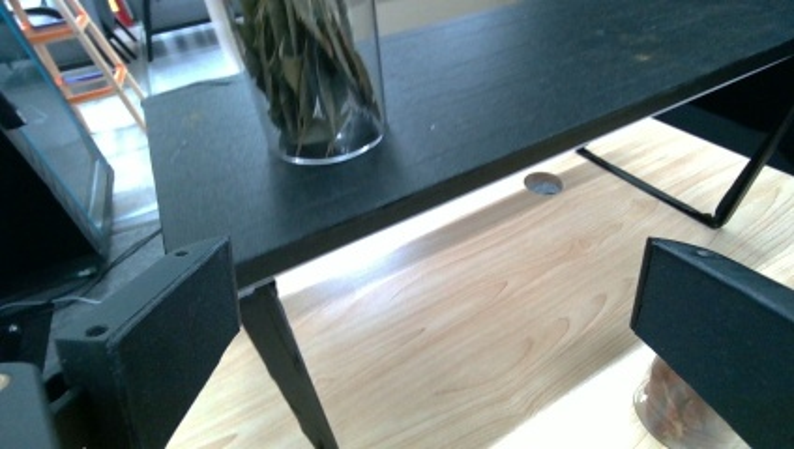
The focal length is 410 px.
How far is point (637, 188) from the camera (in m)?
0.464
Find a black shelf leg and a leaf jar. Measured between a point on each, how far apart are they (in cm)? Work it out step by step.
Black shelf leg: at (268, 330), depth: about 17.5 cm
Leaf jar: at (308, 49), depth: about 17.5 cm
Gap in the image plane: about 12.3 cm
Depth gap = 17.5 - 17.5 = 0.0 cm
Total distance = sqrt(gap in the image plane^2 + depth gap^2) = sqrt(12.3^2 + 0.0^2) = 12.3 cm
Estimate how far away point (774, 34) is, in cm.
28.3
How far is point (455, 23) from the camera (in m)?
0.367
